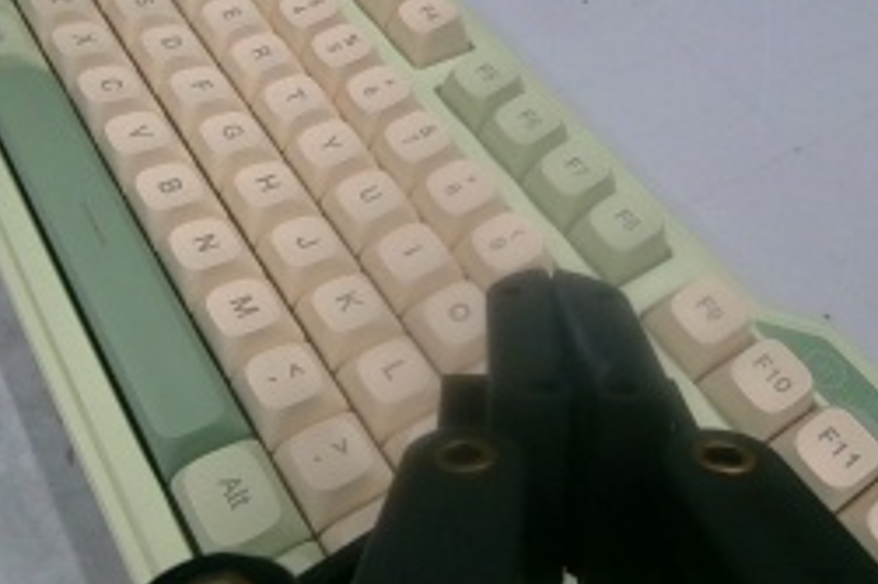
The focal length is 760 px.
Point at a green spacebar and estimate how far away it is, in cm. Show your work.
Position in the image: (162, 372)
Opposite edges: (68, 280), (142, 241)
Size in pixels = √((142 - 68)² + (280 - 241)²) = 84 px
True size ≈ 1.6 cm
Distance = focal length × true size / size in pixels = 760 × 1.6 / 84 = 14.5 cm
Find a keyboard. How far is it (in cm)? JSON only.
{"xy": [271, 159], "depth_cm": 18.2}
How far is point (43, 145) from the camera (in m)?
0.174
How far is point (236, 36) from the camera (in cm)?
20.3
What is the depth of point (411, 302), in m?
0.165
